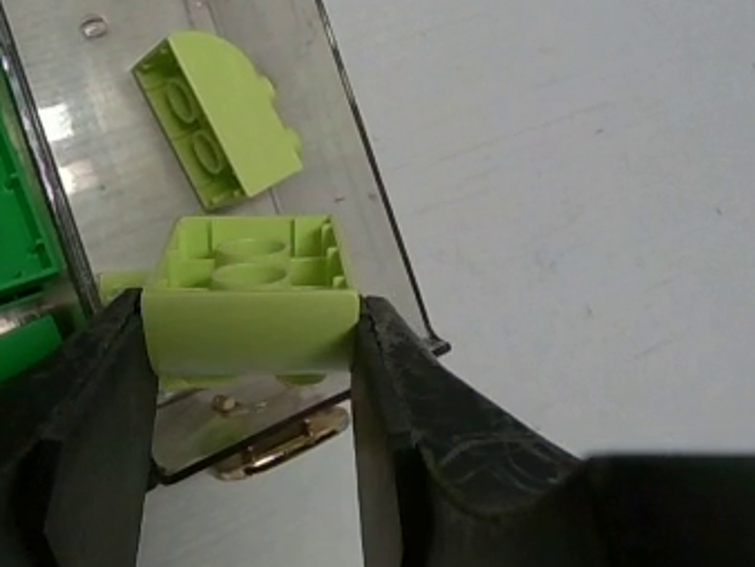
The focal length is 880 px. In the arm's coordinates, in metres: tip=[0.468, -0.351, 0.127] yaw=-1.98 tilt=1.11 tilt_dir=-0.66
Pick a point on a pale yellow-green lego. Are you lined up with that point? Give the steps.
Pale yellow-green lego: at (253, 291)
Spot straight below the gripper: (255, 314)
Offset right in the picture ≈ -0.008 m
Offset up in the picture ≈ 0.002 m
Picture right, in the arm's axes = (cos(yaw), sin(yaw)) = (cos(-1.98), sin(-1.98)) = (-0.398, -0.917)
Picture up, in the arm's axes = (-sin(yaw), cos(yaw)) = (0.917, -0.398)
Move = offset right * picture right + offset up * picture up = -0.008 * (-0.398, -0.917) + 0.002 * (0.917, -0.398) = (0.005, 0.007) m
Goal = tip + move = (0.468, -0.351) + (0.005, 0.007) = (0.473, -0.344) m
Length of the move = sqrt(0.005^2 + 0.007^2) = 0.009 m
Lined up (within 0.02 m)? 0.009 < 0.02, so yes
